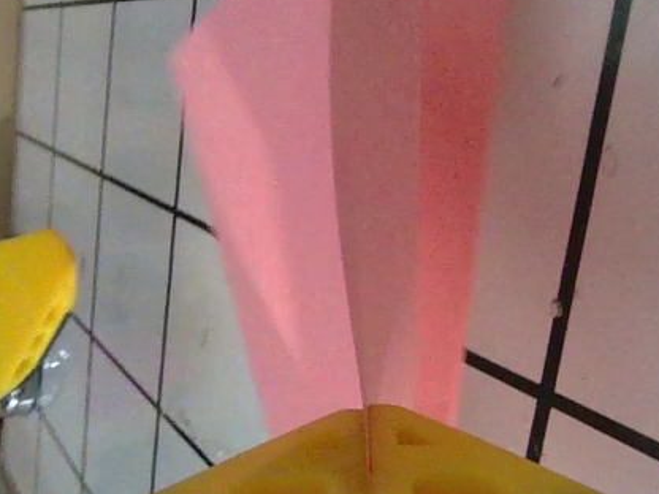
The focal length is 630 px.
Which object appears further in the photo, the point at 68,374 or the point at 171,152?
the point at 68,374

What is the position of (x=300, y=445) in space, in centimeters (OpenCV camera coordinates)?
(-0.4, 2.5, 8.0)

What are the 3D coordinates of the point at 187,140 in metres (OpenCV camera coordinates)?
(-0.064, -0.049, 0.284)

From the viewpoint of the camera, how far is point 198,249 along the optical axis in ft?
0.92

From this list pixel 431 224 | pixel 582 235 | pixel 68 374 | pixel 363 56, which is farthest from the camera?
pixel 68 374

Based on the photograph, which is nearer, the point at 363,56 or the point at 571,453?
the point at 363,56

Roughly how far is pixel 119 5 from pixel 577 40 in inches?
11.17

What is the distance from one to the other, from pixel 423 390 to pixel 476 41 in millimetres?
92

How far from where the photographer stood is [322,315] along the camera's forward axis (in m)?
0.21

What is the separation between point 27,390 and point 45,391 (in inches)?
1.14

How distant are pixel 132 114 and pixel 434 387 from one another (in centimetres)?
23.6

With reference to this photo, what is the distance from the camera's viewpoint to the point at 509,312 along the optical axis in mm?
153

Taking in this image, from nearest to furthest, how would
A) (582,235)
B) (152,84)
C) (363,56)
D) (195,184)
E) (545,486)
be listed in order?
1. (545,486)
2. (363,56)
3. (582,235)
4. (195,184)
5. (152,84)

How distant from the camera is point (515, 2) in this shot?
0.480 feet

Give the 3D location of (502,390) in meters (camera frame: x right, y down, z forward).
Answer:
(0.043, 0.035, 0.156)

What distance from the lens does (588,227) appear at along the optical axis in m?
0.14

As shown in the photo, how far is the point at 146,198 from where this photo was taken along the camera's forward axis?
32.2 cm

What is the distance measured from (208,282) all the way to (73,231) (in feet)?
0.61

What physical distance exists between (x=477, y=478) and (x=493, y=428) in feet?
0.30

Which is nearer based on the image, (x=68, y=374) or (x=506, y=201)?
(x=506, y=201)

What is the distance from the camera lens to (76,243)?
1.349 feet

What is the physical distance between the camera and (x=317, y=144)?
0.692ft

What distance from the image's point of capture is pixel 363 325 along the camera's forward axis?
0.11m
